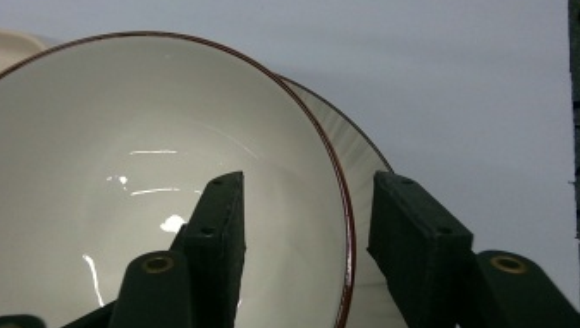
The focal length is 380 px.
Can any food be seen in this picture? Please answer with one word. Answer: No
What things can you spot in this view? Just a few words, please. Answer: Brown-rimmed dish, ribbed dish, beige edge, dark gripper fingers, pale surface
Which has the lower depth value, the surface at <481, 172> or the surface at <438, 249>? Tell me briefly. Answer: the surface at <438, 249>
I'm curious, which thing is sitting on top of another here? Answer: A pale, shiny round dish with a brown rim is on top of another round dish with a ribbed pattern.
Depth reading at the surface at <264, 294>? Tell me briefly. Answer: 14 cm.
How long would a straight line from the surface at <439, 102> to the surface at <267, 242> be? Tell me briefly. Answer: Best guess: 10 cm.
Which of the surface at <439, 102> and the plate at <346, 139> is at the greater distance from the camera? Answer in a sentence. Answer: The surface at <439, 102> is the more distant one.
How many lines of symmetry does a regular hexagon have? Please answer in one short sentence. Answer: A regular hexagon has six lines of symmetry.
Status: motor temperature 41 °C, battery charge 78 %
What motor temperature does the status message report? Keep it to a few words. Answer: 41 °C
